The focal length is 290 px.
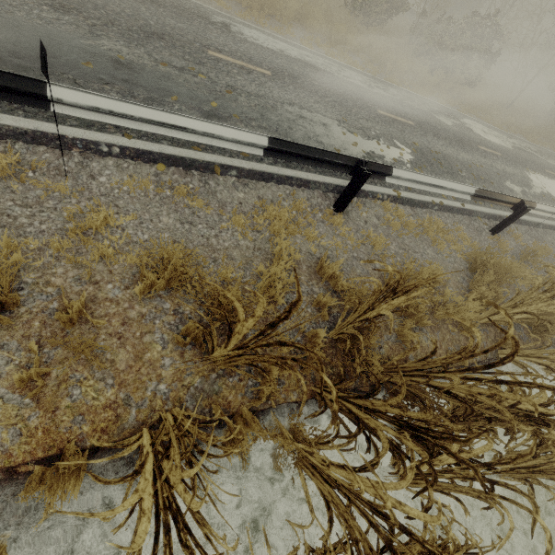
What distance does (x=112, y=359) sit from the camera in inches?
104

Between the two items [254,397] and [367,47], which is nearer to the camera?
[254,397]

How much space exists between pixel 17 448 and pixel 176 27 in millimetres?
8263

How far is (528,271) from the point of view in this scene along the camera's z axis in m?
7.14

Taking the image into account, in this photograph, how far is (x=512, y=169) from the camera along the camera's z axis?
1133 cm

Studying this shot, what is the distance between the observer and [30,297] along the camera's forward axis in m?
2.66

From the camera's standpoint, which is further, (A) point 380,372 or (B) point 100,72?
(B) point 100,72

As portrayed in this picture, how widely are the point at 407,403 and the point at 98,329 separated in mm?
3771

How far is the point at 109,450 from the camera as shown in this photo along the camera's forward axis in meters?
2.44

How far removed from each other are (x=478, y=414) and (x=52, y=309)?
4958 millimetres

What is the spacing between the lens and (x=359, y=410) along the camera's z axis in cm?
268

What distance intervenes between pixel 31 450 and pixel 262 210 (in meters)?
3.83

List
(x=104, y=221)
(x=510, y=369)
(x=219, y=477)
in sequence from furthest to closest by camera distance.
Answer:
(x=510, y=369) > (x=104, y=221) > (x=219, y=477)

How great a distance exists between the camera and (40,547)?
6.96 ft

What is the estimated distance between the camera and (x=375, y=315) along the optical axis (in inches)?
128

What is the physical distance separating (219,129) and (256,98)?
294 centimetres

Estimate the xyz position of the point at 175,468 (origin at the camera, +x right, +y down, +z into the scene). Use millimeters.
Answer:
(-644, 1200, 1811)

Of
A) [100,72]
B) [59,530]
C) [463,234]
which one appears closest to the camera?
[59,530]

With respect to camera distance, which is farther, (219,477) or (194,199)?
(194,199)

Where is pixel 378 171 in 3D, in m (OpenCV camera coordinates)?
(1.76, -1.84, 5.22)

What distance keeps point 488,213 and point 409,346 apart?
6.13 metres

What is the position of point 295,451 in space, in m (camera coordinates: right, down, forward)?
(0.19, 1.85, 3.08)

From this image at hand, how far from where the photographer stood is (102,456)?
94.9 inches
